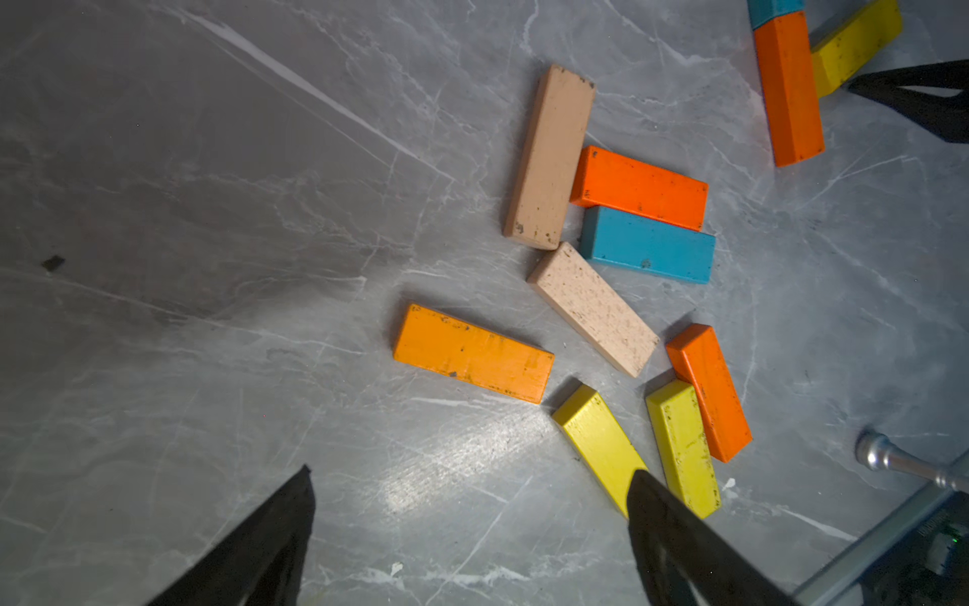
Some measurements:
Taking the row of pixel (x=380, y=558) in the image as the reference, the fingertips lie above it.
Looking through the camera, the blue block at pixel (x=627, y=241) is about 19.9cm away.
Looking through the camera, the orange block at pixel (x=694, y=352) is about 21.8cm away.
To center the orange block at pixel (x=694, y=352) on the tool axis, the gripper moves 14.2cm to the right and 4.0cm down.
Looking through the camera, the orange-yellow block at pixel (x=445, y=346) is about 17.4cm away.
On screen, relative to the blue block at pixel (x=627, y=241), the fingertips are lower.
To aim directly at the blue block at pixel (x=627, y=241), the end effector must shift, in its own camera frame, up.
